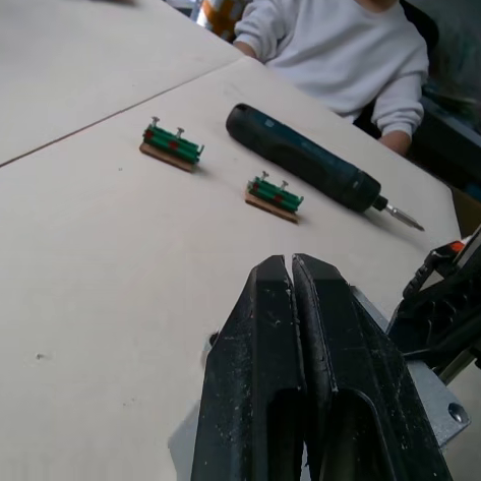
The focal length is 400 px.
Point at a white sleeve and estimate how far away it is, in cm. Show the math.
Position in the image: (265, 22)
Opposite edges: (245, 9), (287, 32)
Size in the image = sqrt((287 - 245)^2 + (32 - 9)^2) = 48 px
True size ≈ 11.3 cm
Distance = focal length * true size / size in the image = 400 * 11.3 / 48 = 94.2 cm
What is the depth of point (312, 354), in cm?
6.7
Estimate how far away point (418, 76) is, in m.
1.02
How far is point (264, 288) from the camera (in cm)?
7.7
